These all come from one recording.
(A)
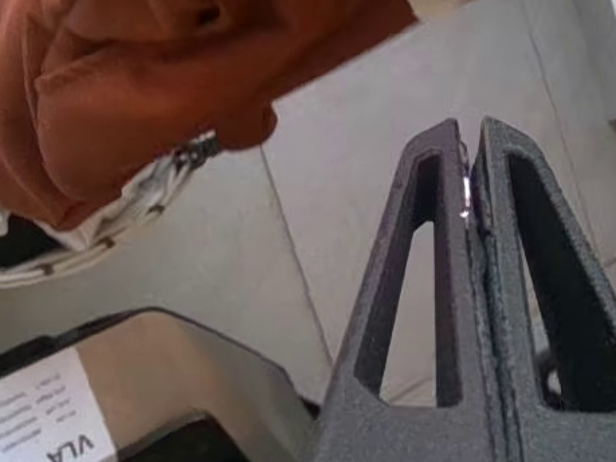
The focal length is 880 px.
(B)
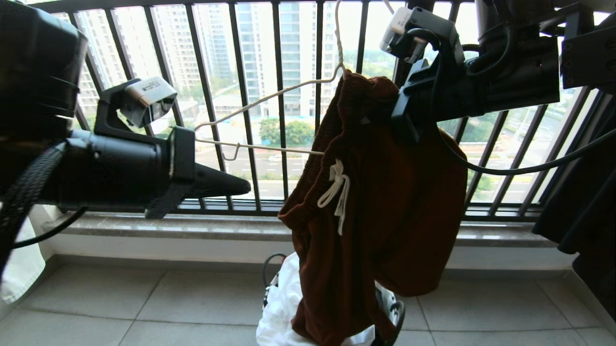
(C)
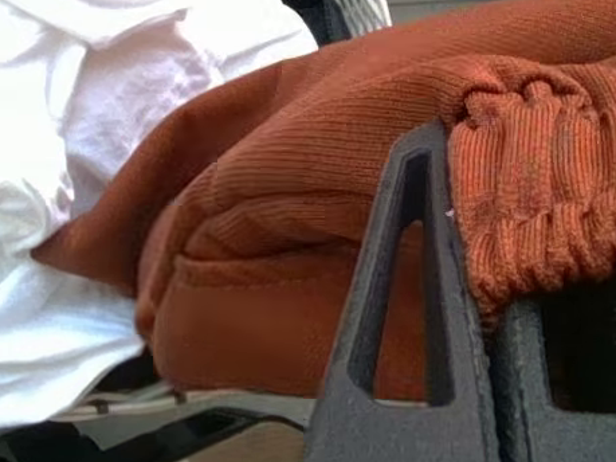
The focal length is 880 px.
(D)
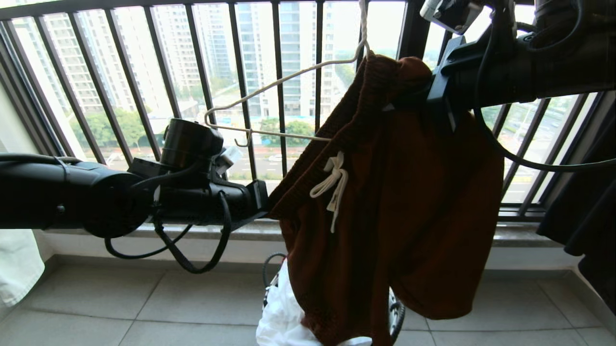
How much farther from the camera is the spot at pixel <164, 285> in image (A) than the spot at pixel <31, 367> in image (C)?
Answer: 56.0 centimeters
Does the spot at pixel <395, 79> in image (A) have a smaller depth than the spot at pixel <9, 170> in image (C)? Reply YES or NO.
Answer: NO
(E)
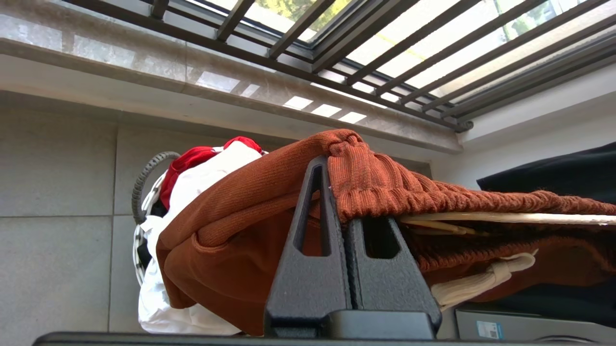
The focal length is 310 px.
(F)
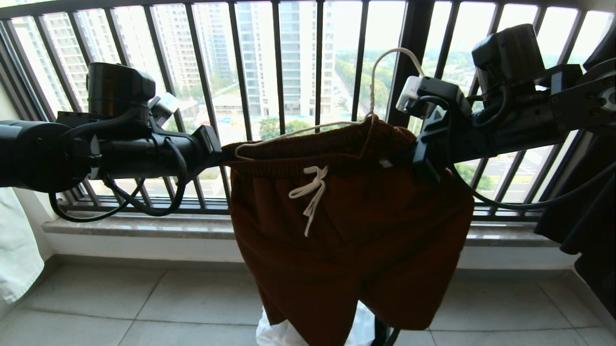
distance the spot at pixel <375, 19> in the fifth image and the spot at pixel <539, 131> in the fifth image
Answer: roughly 98.1 centimeters
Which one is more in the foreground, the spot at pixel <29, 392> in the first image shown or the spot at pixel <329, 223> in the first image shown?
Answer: the spot at pixel <29, 392> in the first image shown
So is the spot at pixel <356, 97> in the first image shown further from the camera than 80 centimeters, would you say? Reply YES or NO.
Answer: YES
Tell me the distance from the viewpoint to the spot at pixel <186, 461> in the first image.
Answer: roughly 74.6 centimeters
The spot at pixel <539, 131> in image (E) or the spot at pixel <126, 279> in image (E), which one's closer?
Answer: the spot at pixel <126, 279> in image (E)
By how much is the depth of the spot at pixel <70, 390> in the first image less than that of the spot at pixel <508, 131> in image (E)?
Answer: 60.9 centimeters
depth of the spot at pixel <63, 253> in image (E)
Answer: roughly 70.3 centimeters
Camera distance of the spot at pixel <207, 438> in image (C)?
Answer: roughly 65.0 centimeters
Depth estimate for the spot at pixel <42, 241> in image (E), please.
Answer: roughly 68.6 centimeters
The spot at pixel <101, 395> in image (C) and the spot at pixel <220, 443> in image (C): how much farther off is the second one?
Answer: roughly 13.6 centimeters
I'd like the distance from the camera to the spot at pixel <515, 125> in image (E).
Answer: roughly 127.1 centimeters
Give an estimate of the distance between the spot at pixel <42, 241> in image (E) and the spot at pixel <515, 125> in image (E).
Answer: roughly 159.7 centimeters
